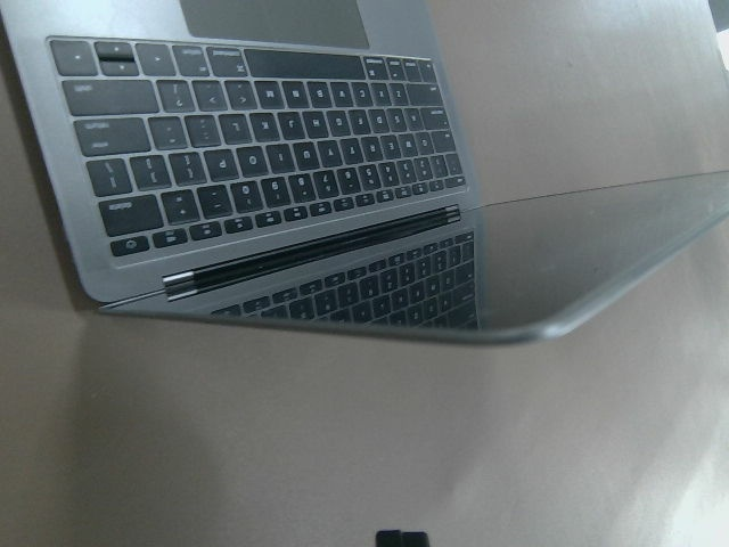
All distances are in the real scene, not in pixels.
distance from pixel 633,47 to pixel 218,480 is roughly 81 cm
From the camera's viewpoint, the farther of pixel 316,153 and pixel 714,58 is pixel 714,58.
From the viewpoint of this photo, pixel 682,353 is 69 cm away.
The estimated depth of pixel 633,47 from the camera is 76 cm.
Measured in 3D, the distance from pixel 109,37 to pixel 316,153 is 12 cm.
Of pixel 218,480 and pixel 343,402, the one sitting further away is pixel 343,402.
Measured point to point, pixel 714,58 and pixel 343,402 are 119 cm apart.
